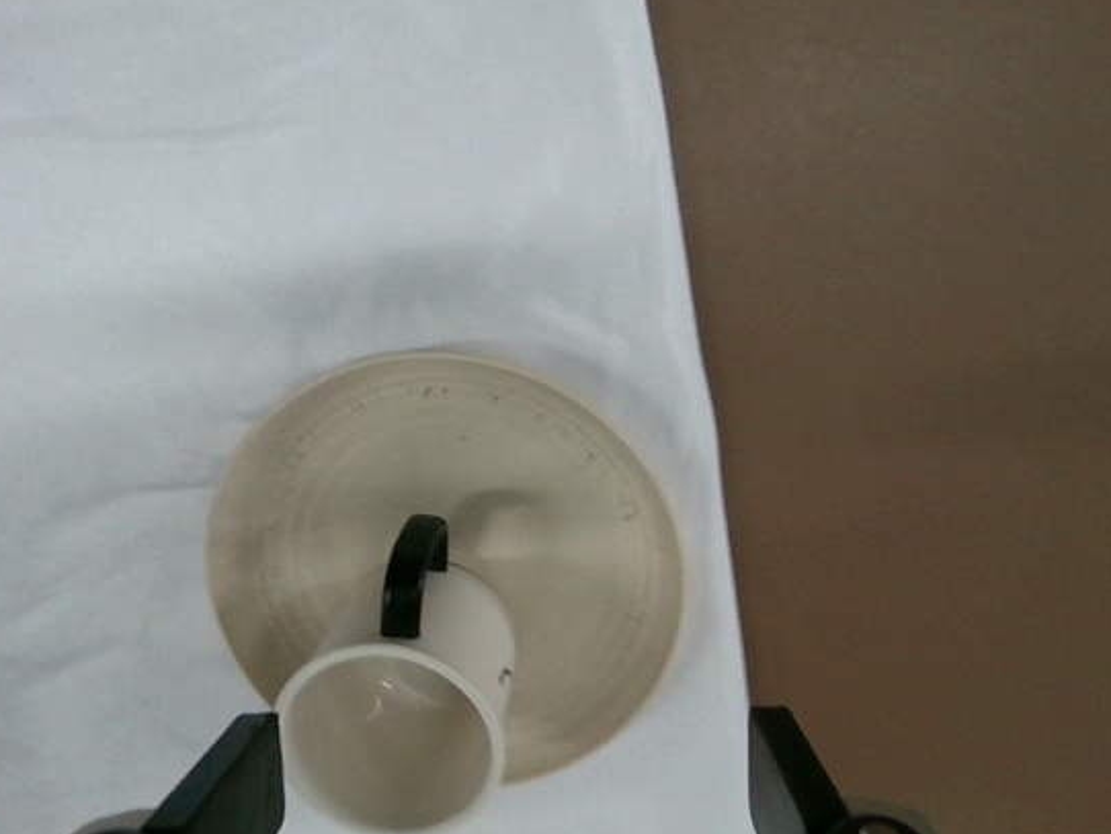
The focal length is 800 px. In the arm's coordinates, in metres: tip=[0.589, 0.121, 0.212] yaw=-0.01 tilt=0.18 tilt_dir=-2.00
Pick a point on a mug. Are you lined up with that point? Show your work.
Mug: pixel (400, 736)
Going straight down, the gripper lands at: (574, 435)
Error right in the image ≈ -0.091 m
Error up in the image ≈ -0.161 m
Image right, in the arm's axes = (cos(yaw), sin(yaw)) = (cos(-0.01), sin(-0.01)) = (1.000, -0.010)
Image up, in the arm's axes = (-sin(yaw), cos(yaw)) = (0.010, 1.000)
Move = error right × image right + error up × image up = -0.091 × (1.000, -0.010) + (-0.161) × (0.010, 1.000) = (-0.093, -0.160) m
New position = tip + move = (0.589, 0.121) + (-0.093, -0.160) = (0.496, -0.039) m
Distance to move = √((-0.093)² + (-0.160)²) = 0.185 m
Lined up (within 0.02 m)? 0.185 ≥ 0.02, so no
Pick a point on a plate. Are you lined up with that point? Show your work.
Plate: pixel (554, 484)
Going straight down, the gripper lands at: (574, 435)
Error right in the image ≈ -0.010 m
Error up in the image ≈ -0.025 m
Image right, in the arm's axes = (cos(yaw), sin(yaw)) = (cos(-0.01), sin(-0.01)) = (1.000, -0.010)
Image up, in the arm's axes = (-sin(yaw), cos(yaw)) = (0.010, 1.000)
Move = error right × image right + error up × image up = -0.010 × (1.000, -0.010) + (-0.025) × (0.010, 1.000) = (-0.010, -0.025) m
New position = tip + move = (0.589, 0.121) + (-0.010, -0.025) = (0.579, 0.096) m
Distance to move = √((-0.010)² + (-0.025)²) = 0.027 m
Lined up (within 0.02 m)? 0.027 ≥ 0.02, so no
